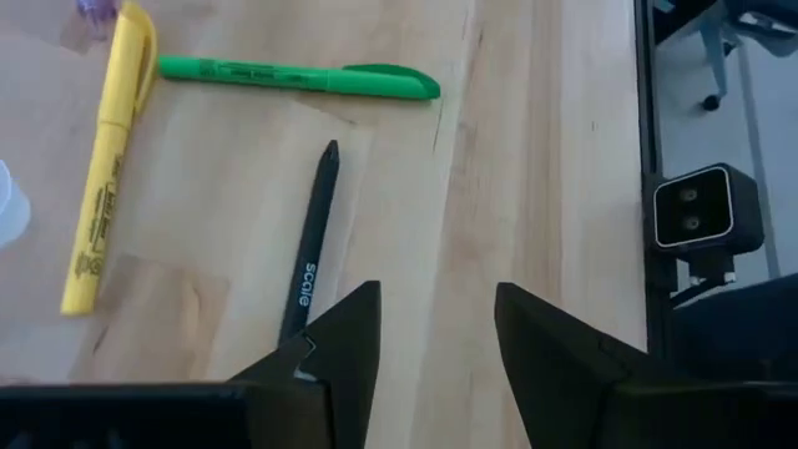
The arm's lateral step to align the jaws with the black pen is fifty-one millimetres to the left.
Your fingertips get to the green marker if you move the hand sixty-one millimetres to the left, fifty-seven millimetres up and one hundred fifteen millimetres forward.
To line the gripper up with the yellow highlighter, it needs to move one hundred twenty-seven millimetres to the left.
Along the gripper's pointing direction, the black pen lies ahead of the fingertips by sixty-five millimetres.
